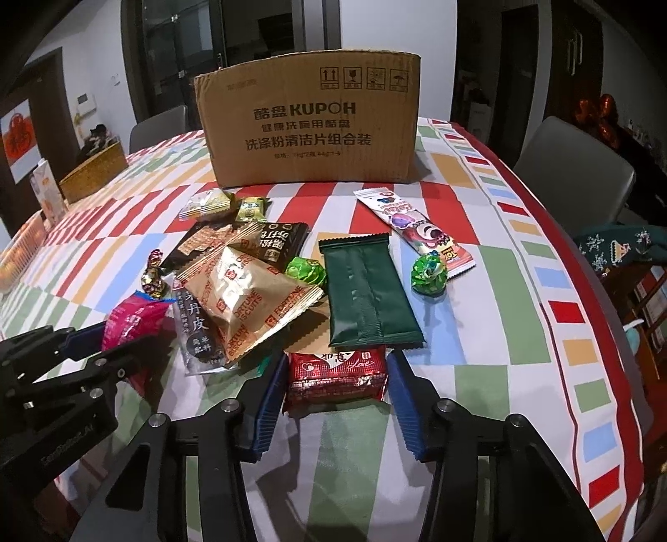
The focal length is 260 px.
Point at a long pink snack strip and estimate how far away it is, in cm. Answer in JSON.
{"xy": [417, 229], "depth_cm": 19.3}
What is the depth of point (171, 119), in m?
0.647
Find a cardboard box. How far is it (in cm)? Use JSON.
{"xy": [308, 125], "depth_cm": 22.0}
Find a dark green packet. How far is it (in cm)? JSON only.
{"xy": [367, 292], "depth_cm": 15.6}
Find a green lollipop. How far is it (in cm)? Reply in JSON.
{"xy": [427, 273], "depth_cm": 15.0}
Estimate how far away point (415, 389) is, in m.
0.083
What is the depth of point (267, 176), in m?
0.270
